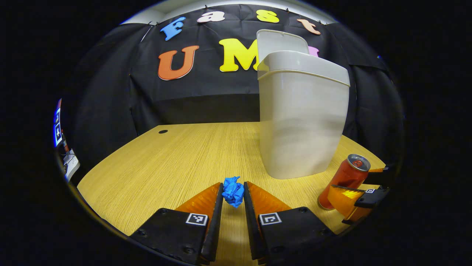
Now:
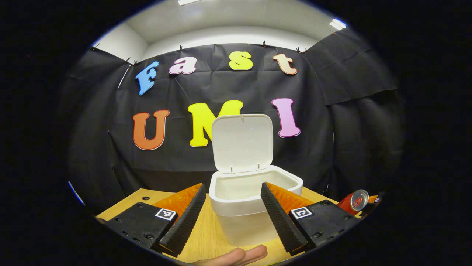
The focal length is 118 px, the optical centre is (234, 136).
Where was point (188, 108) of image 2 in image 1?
[220, 42]
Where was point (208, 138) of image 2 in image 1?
[239, 64]
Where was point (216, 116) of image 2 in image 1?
[247, 47]
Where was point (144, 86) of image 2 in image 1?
[170, 34]
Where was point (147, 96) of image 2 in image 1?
[174, 40]
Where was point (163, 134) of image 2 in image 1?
[191, 63]
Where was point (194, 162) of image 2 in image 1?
[224, 86]
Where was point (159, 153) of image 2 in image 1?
[185, 80]
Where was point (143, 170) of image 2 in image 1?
[165, 102]
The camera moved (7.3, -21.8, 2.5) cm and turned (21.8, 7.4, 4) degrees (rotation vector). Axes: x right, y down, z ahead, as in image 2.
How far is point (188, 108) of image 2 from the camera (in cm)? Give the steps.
In image 1: (220, 42)
Lens distortion: too large to triangulate
Depth ~ 65.6 cm
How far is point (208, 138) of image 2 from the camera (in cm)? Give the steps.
In image 1: (239, 64)
Lens distortion: too large to triangulate
Depth ~ 65.6 cm
